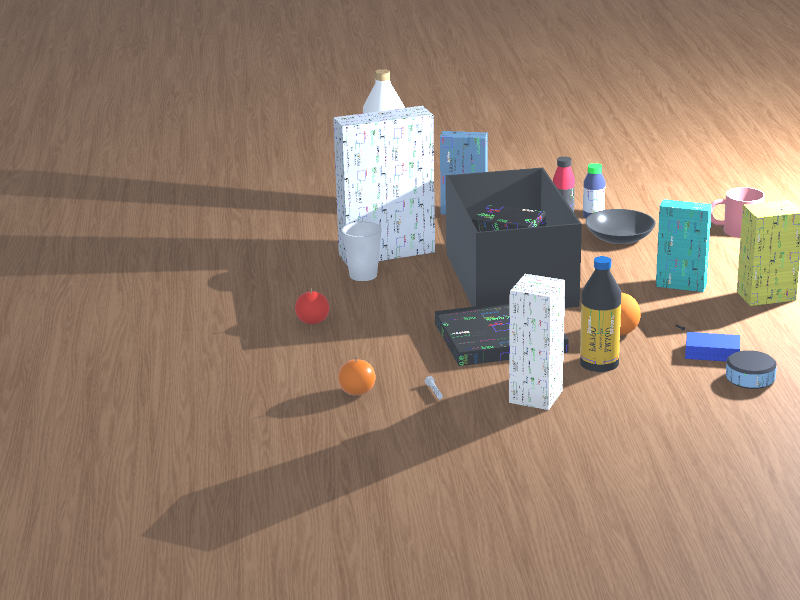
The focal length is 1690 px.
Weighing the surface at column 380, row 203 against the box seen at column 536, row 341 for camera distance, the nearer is the box seen at column 536, row 341.
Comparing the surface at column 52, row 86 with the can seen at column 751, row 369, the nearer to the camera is the can seen at column 751, row 369.
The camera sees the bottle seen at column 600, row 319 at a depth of 2.9 m.
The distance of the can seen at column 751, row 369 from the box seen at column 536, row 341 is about 0.4 m.
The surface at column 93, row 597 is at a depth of 2.4 m.
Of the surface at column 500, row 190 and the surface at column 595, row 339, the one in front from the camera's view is the surface at column 595, row 339.
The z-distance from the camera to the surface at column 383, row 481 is 2.7 m.
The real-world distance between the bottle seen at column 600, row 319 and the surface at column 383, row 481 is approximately 0.5 m.
